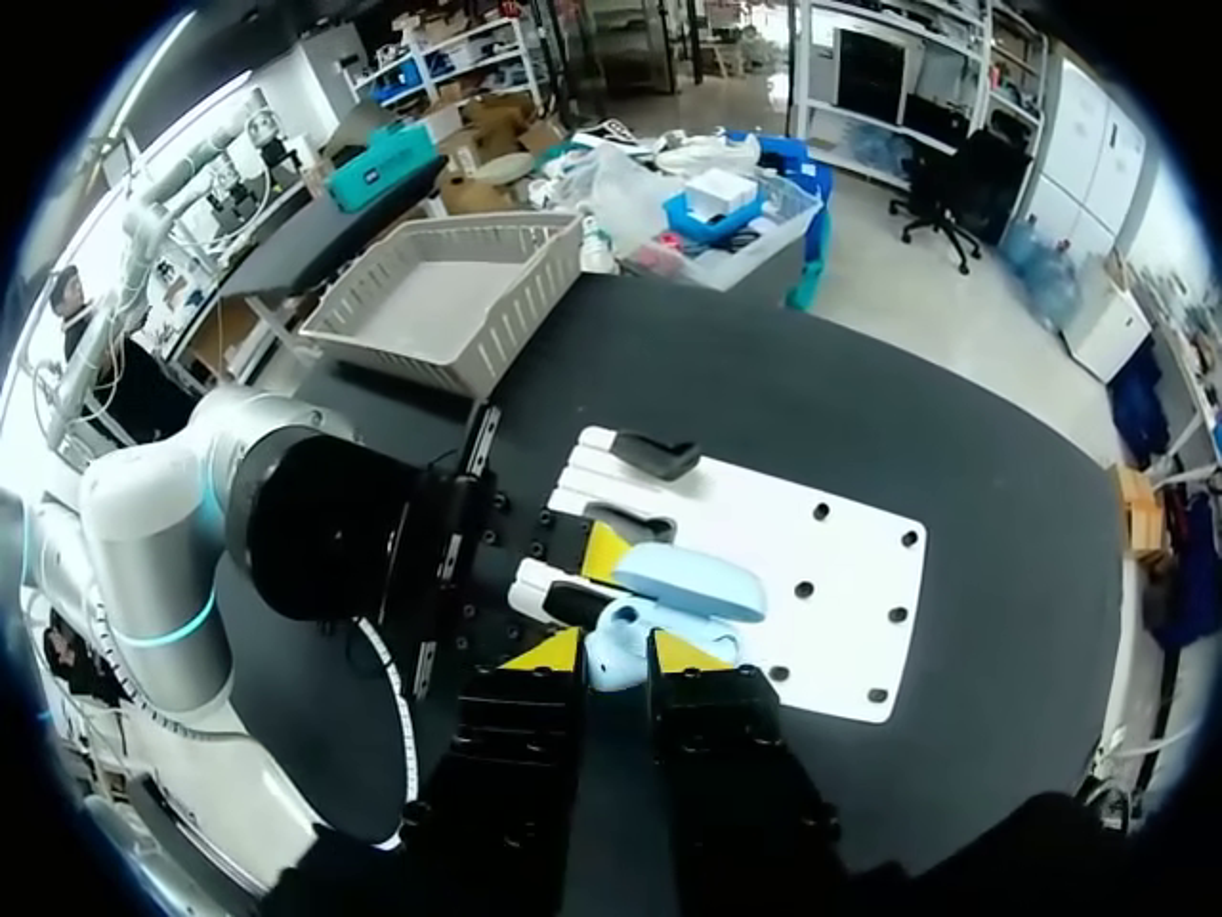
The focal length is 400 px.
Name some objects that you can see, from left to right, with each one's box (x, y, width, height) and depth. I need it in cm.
- beige plastic basket: [300, 212, 280, 185]; 46.5 cm
- cardboard box: [439, 174, 77, 42]; 129.4 cm
- white board with holes: [548, 428, 378, 294]; 25.4 cm
- clear plastic bin: [626, 172, 197, 120]; 58.8 cm
- white box: [685, 168, 73, 54]; 55.7 cm

